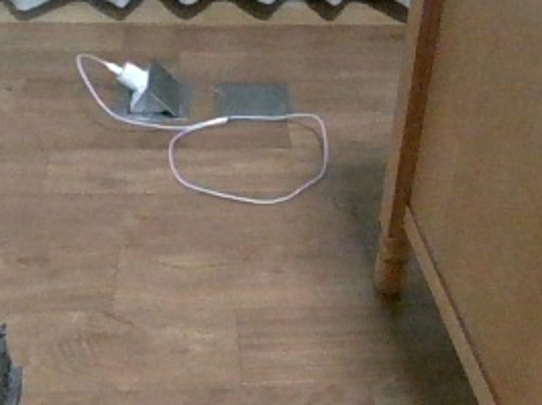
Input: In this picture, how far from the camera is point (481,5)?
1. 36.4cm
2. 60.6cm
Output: 2.
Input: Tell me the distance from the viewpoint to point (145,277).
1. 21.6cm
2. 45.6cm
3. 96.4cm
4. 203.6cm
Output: 3.
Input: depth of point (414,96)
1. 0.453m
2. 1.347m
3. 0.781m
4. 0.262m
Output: 3.
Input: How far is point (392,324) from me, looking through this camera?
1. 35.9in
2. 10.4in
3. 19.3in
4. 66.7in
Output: 1.
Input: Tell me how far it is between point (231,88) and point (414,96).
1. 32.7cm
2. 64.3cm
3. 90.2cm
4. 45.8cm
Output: 2.
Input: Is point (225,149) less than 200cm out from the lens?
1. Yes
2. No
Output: 1.
